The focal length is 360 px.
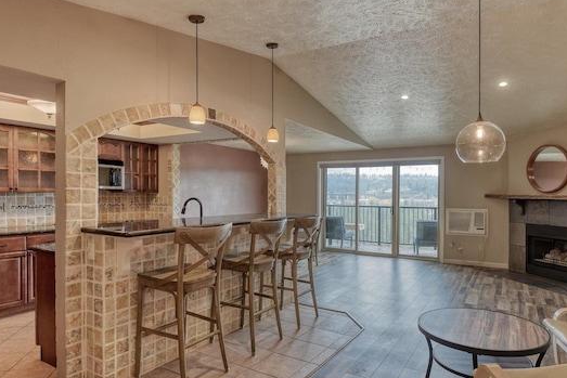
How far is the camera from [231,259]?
3206 millimetres

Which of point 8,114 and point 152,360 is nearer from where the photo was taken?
point 152,360

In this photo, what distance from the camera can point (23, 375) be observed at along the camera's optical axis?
2727mm

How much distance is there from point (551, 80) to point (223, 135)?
156 inches

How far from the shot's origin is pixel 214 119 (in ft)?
11.5

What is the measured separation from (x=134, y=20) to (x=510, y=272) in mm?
6498

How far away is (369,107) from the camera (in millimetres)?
5191

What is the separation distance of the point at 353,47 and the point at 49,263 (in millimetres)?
3306

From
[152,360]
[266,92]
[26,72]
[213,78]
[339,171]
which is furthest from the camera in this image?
[339,171]

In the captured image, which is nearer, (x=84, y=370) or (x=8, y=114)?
(x=84, y=370)

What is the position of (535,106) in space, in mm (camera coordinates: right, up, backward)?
(3328, 1088, -4646)

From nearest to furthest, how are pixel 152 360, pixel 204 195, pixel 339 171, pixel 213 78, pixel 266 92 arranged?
1. pixel 152 360
2. pixel 213 78
3. pixel 266 92
4. pixel 204 195
5. pixel 339 171

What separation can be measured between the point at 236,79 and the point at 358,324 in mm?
2783

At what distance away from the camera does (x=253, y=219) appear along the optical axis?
360 centimetres

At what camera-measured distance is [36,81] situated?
8.36 feet

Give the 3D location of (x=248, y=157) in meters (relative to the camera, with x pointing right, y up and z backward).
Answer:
(-0.74, 0.68, -7.96)

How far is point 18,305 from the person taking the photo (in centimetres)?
409

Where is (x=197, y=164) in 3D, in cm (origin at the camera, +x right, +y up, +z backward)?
(-153, 44, -666)

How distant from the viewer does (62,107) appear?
250 cm

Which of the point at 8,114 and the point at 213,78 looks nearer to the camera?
the point at 213,78

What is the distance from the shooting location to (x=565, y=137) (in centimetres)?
536

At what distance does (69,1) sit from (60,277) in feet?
6.00

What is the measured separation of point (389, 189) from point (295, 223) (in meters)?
4.39
